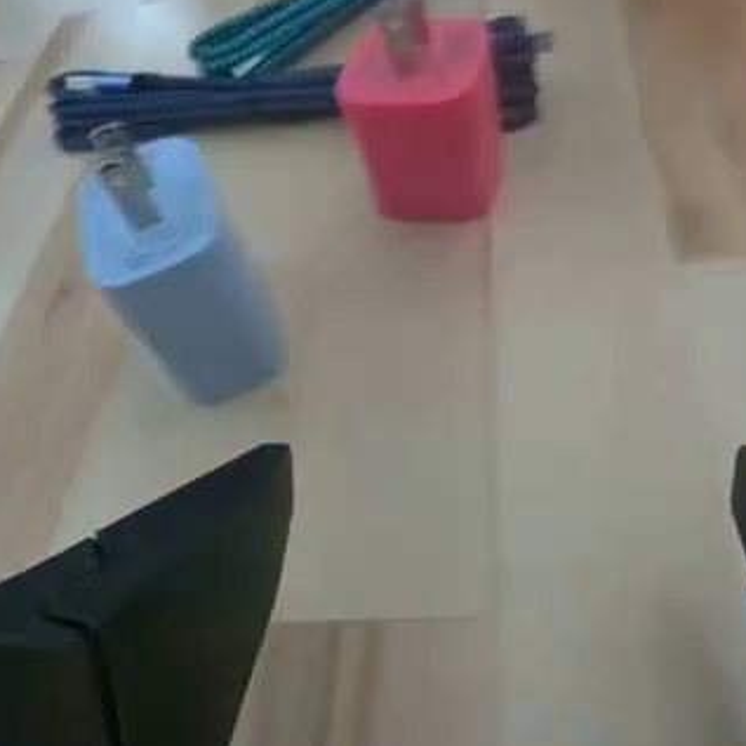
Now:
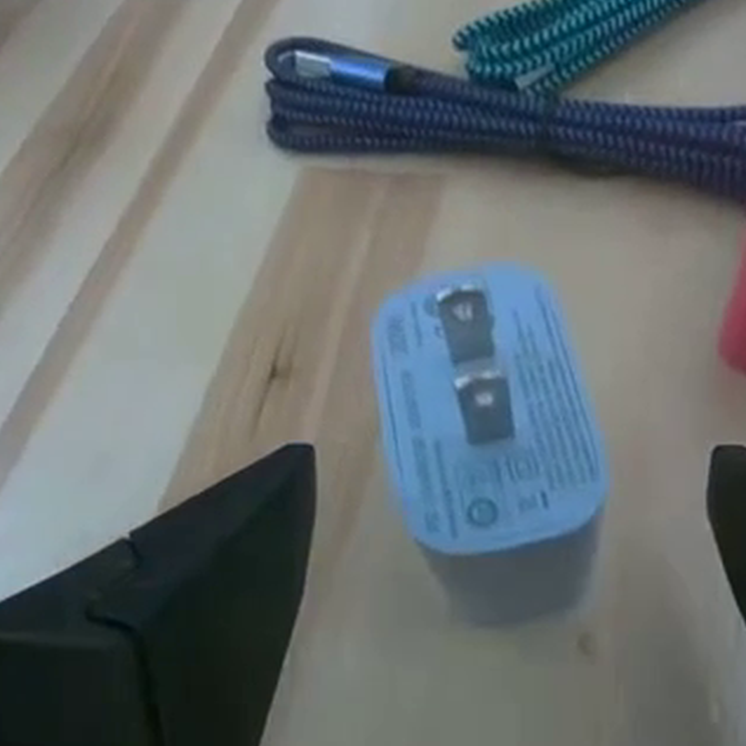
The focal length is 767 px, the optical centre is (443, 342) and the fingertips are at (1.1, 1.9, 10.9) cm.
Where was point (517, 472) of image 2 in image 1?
[163, 238]
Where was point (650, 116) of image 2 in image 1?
[328, 70]
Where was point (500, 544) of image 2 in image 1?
[149, 271]
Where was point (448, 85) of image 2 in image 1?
[182, 78]
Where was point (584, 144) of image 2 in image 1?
[284, 99]
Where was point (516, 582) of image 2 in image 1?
[191, 328]
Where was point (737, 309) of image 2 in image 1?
[368, 168]
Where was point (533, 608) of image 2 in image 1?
[235, 378]
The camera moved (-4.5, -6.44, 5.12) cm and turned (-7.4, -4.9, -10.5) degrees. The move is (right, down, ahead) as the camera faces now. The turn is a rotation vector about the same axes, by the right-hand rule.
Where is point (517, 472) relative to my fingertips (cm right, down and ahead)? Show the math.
Match in image 1: (163, 238)
Lens distortion: small
With the camera's turn undone = (163, 238) rotated by (7.4, 4.9, 10.5) degrees = (260, 95)
Shift in y = 95 - 472 = -377 px
Pixels from centre = 95 - 342 = -247 px
Depth = (focal length * move down - pixels from centre * move ahead) / shift = (767 * (-6.44) - (-247) * 5.12) / (-377) = (-4939.48 - (-1264.64)) / (-377) = -3674.84 / (-377) = 9.7 cm
Right of the camera = (x - centre x) * depth / focal length = (517 - 443) * 9.7 / 767 = 0.9 cm
Down from the camera = (y - centre y) * depth / focal length = (472 - 342) * 9.7 / 767 = 1.6 cm
Offset = (right, down, depth) - fingertips = (0.9, 1.6, 9.7) - (1.1, 1.9, 10.9) = (-0.2, -0.3, -1.2) cm
Would closing now pinch that exact spot? yes
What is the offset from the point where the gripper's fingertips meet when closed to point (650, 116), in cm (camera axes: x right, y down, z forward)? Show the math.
Match in image 1: (328, 70)
Lens distortion: small
With the camera's turn undone = (328, 70) rotated by (7.4, 4.9, 10.5) degrees = (453, -56)
Shift in x = 453 - 650 = -197 px
Pixels from centre = 453 - 443 = 10 px
Depth = (focal length * move right - pixels from centre * move ahead) / shift = (767 * (-4.5) - 10 * 5.12) / (-197) = (-3451.5 - 51.2) / (-197) = -3502.7 / (-197) = 17.8 cm
Right of the camera = (x - centre x) * depth / focal length = (650 - 443) * 17.8 / 767 = 4.8 cm
Down from the camera = (y - centre y) * depth / focal length = (116 - 342) * 17.8 / 767 = -5.2 cm
Offset = (right, down, depth) - fingertips = (4.8, -5.2, 17.8) - (1.1, 1.9, 10.9) = (3.7, -7.1, 6.9) cm
Would closing now pinch that exact spot? no
